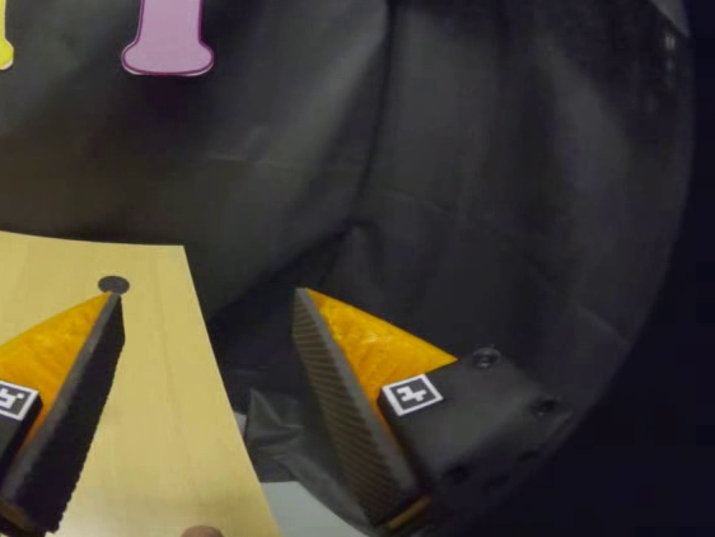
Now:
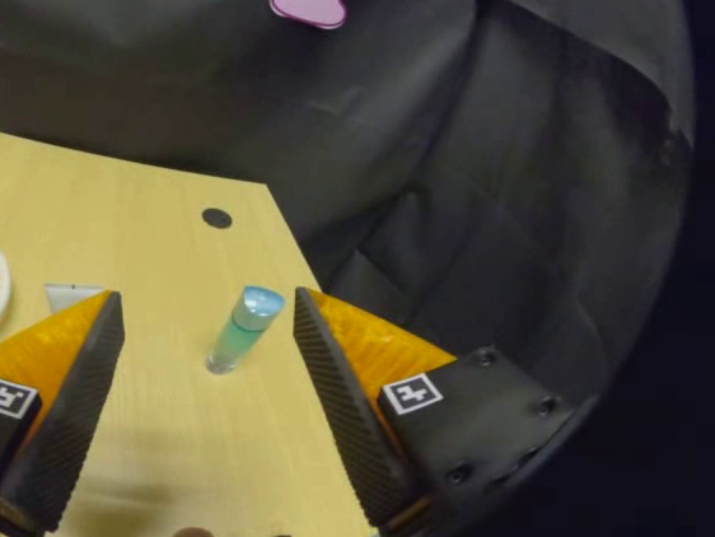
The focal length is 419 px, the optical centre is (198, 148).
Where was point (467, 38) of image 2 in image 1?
[382, 40]
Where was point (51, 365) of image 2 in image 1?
on the gripper
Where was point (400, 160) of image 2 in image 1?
[337, 194]
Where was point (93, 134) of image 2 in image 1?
[6, 216]
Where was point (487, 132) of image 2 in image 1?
[426, 143]
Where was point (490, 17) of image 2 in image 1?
[404, 7]
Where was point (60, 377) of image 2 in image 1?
on the gripper
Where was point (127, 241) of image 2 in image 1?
[21, 315]
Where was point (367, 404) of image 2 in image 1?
on the gripper
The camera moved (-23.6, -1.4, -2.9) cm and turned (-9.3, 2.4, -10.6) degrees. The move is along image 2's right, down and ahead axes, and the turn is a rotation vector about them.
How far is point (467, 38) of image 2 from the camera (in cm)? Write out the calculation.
In image 1: (382, 40)
Lens distortion: too large to triangulate
Estimated depth ≈ 81.7 cm
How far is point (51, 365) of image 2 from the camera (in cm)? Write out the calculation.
In image 1: it moves with the camera, so can't triangulate
Estimated depth ≈ 9.5 cm
